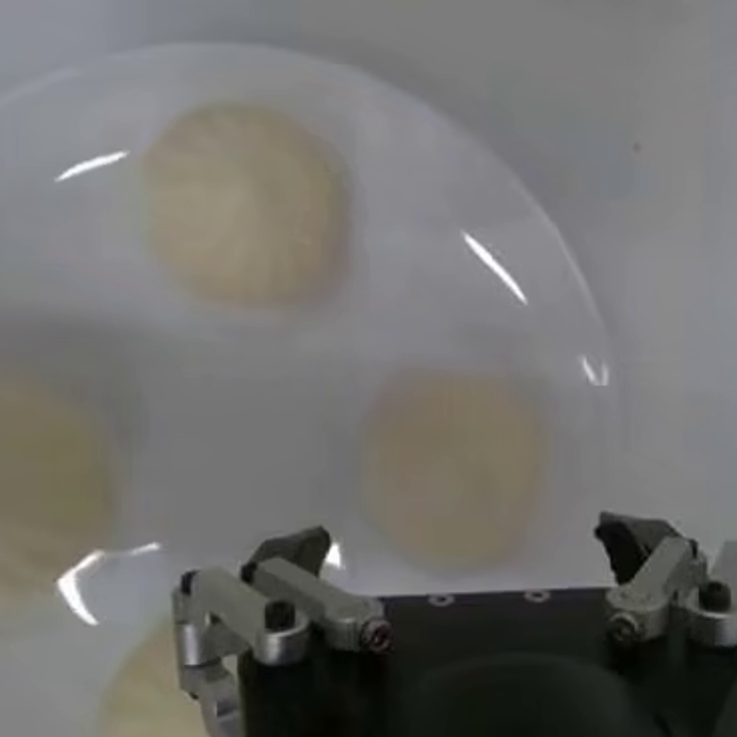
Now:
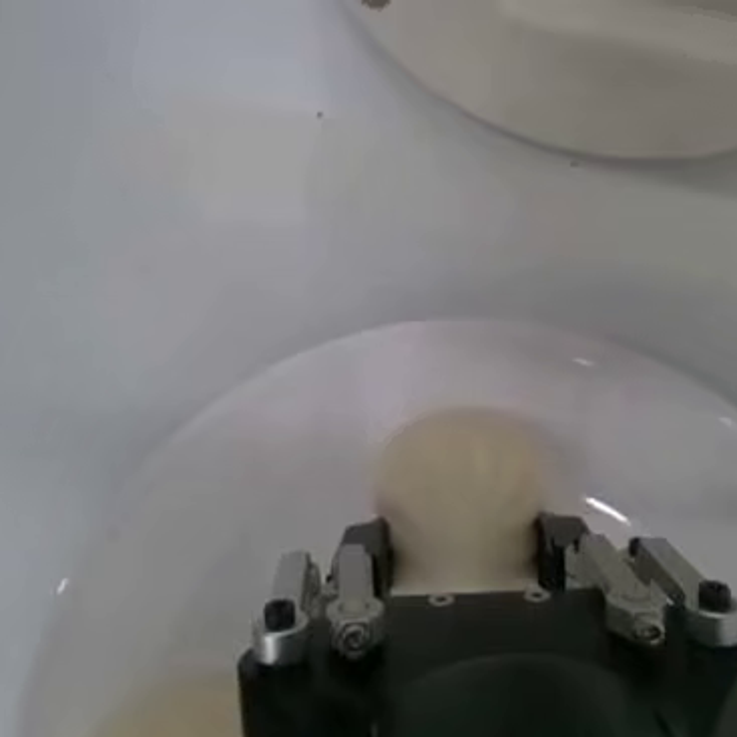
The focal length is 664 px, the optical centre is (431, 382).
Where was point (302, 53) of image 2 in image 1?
out of view
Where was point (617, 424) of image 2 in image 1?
[385, 154]
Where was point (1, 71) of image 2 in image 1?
out of view
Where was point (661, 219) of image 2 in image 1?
out of view
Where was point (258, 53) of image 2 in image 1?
out of view
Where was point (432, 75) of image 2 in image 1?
out of view
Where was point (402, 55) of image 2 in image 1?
out of view
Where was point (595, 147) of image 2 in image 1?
out of view
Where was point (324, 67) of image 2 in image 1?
out of view
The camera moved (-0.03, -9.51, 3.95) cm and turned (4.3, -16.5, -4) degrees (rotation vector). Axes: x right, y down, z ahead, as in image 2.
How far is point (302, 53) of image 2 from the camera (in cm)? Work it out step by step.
In image 1: out of view, so can't triangulate
Estimated depth: about 28.7 cm
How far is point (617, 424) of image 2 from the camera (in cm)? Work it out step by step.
In image 1: (385, 154)
Lens distortion: small
Corrected for the turn = (385, 154) rotated by (-4.3, 16.5, 4) degrees = (592, 208)
Disparity in y = 208 - 424 = -216 px
Pixels from centre = 208 - 382 = -174 px
Depth = (focal length * move down - pixels from centre * move ahead) / disparity = (664 * (-9.51) - (-174) * 3.95) / (-216) = (-6314.64 - (-687.3)) / (-216) = -5627.34 / (-216) = 26.1 cm
